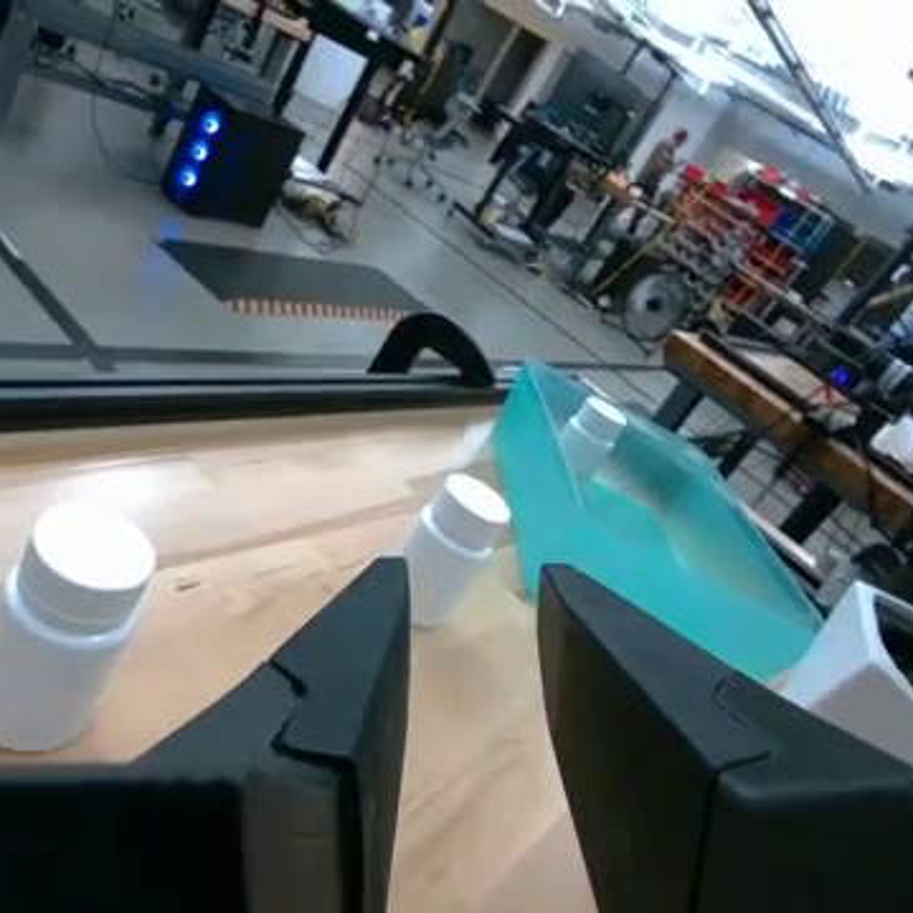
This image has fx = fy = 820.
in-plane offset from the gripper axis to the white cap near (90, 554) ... left by 10.2 cm and down by 4.9 cm
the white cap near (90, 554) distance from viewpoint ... 23.5 cm
